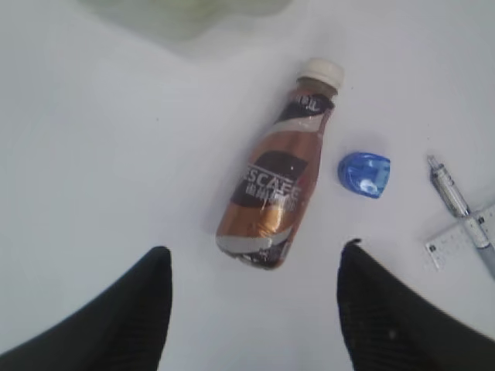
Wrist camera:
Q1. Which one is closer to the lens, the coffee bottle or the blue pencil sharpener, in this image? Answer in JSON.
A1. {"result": "coffee bottle"}

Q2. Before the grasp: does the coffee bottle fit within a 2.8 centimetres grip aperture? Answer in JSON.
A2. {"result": false}

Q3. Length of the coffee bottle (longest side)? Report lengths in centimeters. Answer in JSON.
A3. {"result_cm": 16.0}

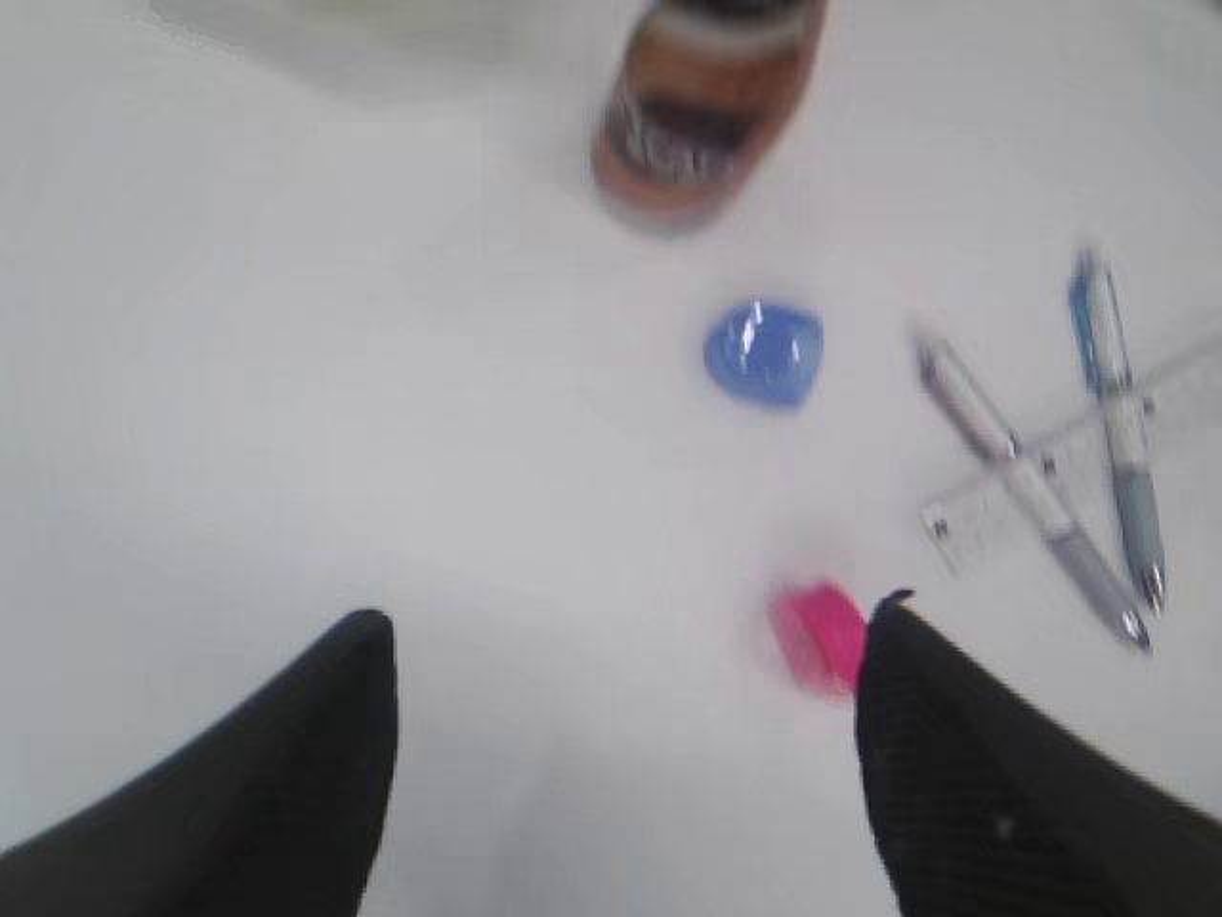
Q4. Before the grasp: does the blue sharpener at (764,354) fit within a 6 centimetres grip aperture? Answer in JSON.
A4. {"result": true}

